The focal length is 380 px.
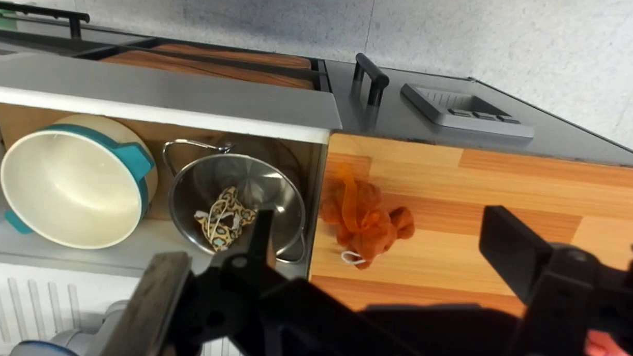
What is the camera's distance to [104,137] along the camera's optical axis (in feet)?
1.081

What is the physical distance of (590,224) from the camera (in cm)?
30.9

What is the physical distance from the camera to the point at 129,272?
0.358 metres

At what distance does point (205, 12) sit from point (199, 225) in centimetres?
53.4

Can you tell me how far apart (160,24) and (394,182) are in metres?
0.675

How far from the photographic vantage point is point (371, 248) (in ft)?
0.892

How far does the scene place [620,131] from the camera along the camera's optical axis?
85.1 centimetres

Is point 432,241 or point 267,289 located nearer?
point 267,289

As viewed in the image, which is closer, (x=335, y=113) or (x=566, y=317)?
(x=566, y=317)

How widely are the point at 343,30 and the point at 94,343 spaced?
0.667 m

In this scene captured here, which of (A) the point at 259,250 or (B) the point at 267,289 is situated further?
(A) the point at 259,250

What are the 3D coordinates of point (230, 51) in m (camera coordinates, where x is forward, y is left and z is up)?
(0.685, 0.154, 0.228)

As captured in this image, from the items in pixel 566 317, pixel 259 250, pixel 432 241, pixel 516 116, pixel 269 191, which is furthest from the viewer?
pixel 516 116

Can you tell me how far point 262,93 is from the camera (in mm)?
383

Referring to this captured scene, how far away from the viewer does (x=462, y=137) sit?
1.171ft

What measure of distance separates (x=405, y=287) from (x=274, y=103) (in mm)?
205

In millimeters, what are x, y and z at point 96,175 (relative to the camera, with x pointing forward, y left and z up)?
(395, 228, 3)

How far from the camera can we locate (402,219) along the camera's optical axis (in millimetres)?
297

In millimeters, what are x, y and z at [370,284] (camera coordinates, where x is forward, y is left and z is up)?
(339, -48, -95)

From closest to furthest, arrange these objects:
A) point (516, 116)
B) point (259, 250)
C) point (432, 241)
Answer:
1. point (259, 250)
2. point (432, 241)
3. point (516, 116)

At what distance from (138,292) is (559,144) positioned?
39.4 centimetres

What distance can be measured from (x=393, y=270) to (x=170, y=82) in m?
0.276

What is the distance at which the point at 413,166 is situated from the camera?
290mm
